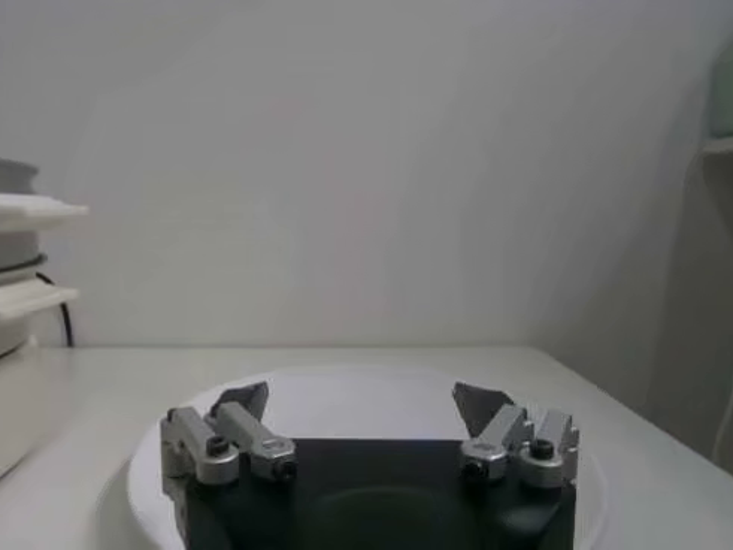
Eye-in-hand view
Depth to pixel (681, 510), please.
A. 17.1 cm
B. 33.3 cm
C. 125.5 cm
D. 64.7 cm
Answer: B
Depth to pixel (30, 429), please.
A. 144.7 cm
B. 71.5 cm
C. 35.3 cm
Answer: C
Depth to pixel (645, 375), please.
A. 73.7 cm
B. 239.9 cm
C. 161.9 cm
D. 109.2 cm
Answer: A
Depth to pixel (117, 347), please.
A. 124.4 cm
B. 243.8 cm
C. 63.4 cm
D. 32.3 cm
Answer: C
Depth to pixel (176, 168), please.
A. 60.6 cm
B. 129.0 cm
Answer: A
